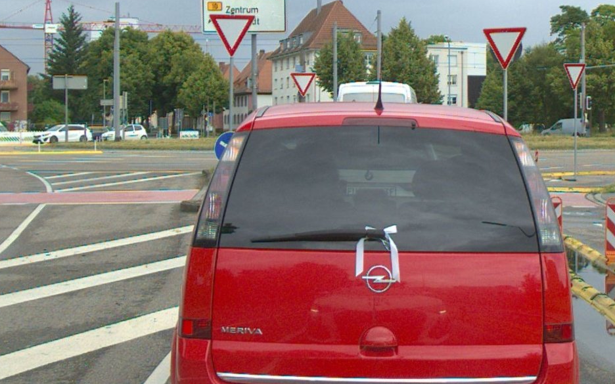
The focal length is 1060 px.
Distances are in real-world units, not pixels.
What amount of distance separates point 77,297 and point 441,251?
6465 millimetres

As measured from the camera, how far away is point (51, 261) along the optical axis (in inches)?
502

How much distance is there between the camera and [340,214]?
3.89m

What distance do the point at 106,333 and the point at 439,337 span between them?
4.62 meters

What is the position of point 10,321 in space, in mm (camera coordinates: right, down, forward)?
(-2376, 985, 8796)

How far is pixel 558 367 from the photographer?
3962mm

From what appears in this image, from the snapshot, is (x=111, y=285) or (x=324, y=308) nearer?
(x=324, y=308)

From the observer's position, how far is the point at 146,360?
281 inches

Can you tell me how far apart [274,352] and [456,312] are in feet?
2.33

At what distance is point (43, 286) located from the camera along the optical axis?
10.7 m

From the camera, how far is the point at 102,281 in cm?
1087

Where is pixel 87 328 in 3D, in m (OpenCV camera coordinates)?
(-1.67, 0.99, 8.34)

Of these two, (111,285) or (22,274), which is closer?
(111,285)

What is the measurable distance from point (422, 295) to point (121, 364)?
3481 mm

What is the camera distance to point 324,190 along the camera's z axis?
4.09 m

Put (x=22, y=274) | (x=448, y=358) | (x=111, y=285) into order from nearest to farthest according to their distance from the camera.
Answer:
(x=448, y=358) < (x=111, y=285) < (x=22, y=274)

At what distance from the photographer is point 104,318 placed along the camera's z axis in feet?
28.5

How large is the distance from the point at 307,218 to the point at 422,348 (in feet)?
2.03

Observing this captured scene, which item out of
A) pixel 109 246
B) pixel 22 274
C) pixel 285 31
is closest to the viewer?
pixel 22 274

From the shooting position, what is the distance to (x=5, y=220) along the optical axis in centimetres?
1884

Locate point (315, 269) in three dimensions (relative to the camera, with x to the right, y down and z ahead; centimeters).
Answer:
(3, 27, 391)

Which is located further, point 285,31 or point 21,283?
point 285,31

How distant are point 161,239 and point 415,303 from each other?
11.2 m
